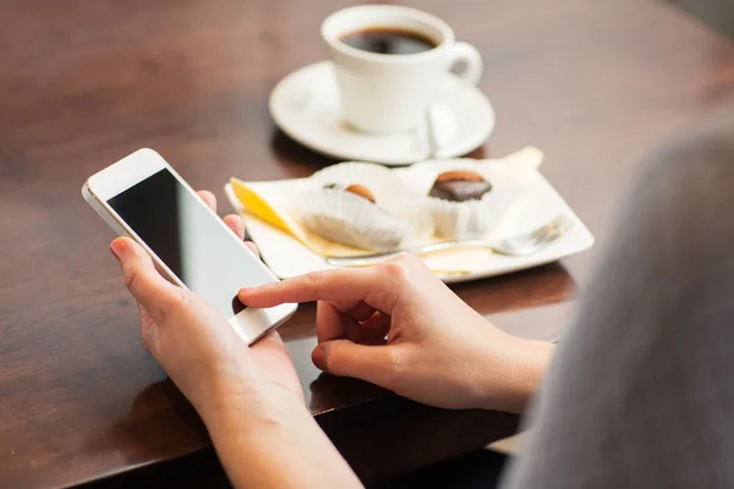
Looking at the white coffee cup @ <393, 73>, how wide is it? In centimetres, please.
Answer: Around 8.6 cm, I'd say.
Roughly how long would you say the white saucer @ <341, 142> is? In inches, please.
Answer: 6.1 in.
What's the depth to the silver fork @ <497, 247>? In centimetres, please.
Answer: 82.1 cm.
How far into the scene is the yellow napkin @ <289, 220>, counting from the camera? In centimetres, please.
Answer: It's 81.8 cm away.
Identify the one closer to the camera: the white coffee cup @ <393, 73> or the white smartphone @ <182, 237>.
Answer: It's the white smartphone.
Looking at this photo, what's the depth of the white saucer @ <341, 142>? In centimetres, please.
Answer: I'd estimate 91.8 cm.
